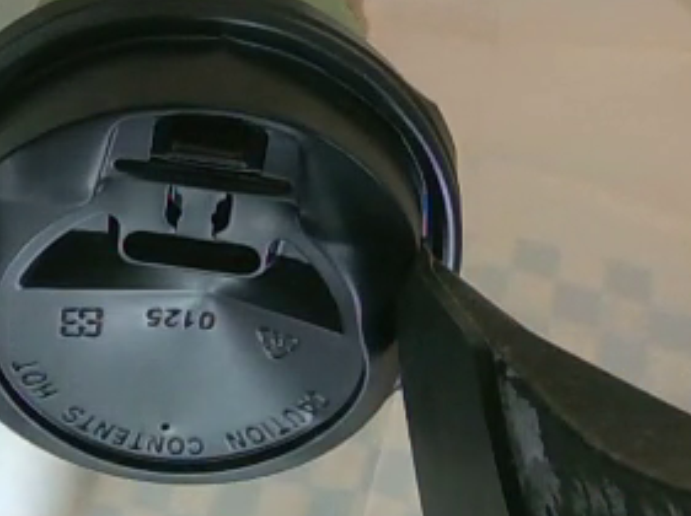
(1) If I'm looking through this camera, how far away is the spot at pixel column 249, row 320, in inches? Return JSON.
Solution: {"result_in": 5.3}
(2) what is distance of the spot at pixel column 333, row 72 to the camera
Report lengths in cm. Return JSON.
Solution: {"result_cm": 13.2}
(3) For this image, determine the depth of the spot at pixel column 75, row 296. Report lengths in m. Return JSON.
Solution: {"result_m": 0.131}
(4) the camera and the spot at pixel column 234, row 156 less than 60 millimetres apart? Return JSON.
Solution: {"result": false}
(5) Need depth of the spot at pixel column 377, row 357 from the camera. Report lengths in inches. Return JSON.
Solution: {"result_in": 5.6}
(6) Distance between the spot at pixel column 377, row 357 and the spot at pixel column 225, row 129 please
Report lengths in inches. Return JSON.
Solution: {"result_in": 1.6}
